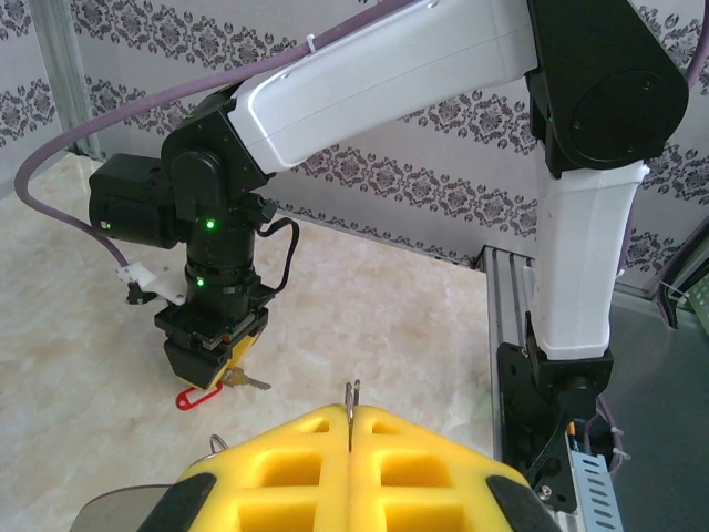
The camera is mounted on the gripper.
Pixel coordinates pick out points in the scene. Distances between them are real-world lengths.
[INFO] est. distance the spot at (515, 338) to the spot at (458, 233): 8 inches
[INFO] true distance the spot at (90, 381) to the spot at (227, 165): 12 inches
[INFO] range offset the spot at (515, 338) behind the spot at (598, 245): 11 inches
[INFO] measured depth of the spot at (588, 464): 19 inches
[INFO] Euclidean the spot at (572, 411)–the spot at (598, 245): 7 inches
